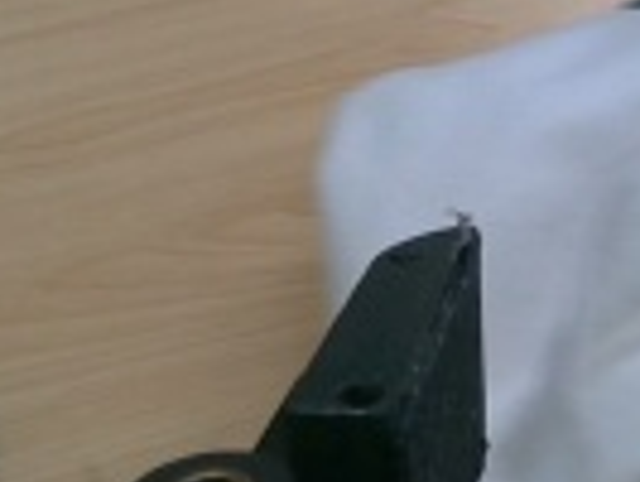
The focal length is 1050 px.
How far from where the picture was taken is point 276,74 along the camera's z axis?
0.33m

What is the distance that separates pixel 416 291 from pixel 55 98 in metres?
0.26

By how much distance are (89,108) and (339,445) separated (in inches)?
10.72

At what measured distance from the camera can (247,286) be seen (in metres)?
0.28

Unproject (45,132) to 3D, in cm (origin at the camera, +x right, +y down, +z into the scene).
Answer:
(-7.4, -3.0, 32.4)

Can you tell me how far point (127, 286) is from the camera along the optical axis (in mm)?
284

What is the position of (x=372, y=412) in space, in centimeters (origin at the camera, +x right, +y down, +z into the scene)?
(0.4, 1.1, 7.0)

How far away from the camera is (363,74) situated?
1.080 ft

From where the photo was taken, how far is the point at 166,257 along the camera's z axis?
0.29 meters

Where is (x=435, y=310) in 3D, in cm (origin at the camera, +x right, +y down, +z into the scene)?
(0.9, 0.5, 8.2)

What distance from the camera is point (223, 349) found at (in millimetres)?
267

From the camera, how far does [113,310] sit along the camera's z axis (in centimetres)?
27.9

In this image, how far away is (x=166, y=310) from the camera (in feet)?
0.91

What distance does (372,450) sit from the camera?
69mm
